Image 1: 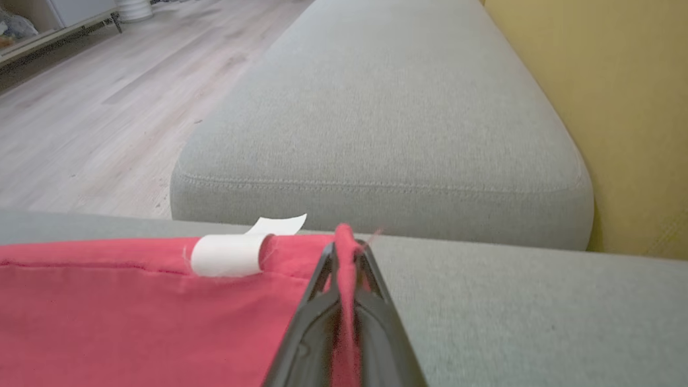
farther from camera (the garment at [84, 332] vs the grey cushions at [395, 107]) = The grey cushions
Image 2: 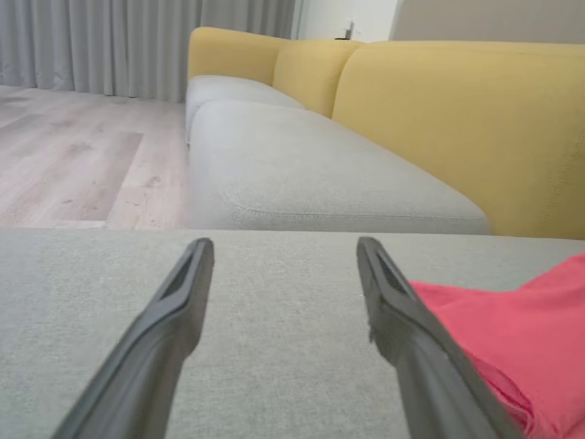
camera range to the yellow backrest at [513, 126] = 739mm
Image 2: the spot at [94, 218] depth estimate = 1129mm
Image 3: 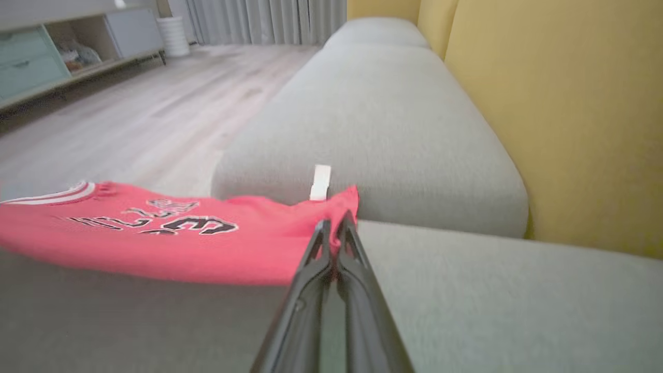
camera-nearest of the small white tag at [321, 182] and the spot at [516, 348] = The spot at [516, 348]
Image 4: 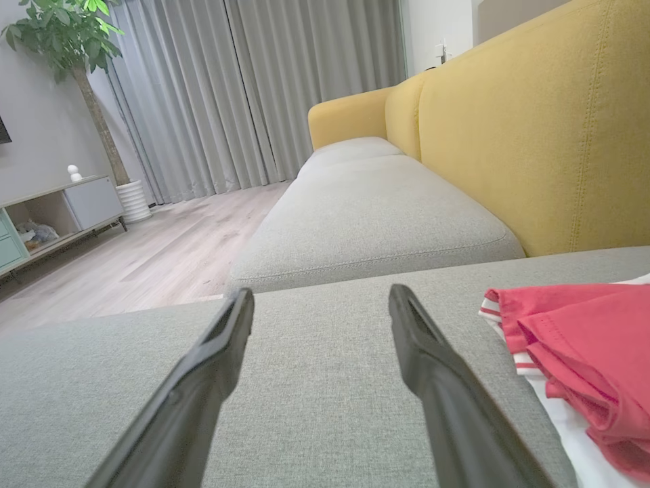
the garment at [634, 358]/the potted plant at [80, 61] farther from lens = The potted plant
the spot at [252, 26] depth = 3267mm
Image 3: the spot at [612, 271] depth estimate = 246mm
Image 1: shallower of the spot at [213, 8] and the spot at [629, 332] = The spot at [629, 332]
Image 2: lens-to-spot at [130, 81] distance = 3192mm
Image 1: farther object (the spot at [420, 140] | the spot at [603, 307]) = The spot at [420, 140]
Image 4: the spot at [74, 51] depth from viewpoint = 2707mm
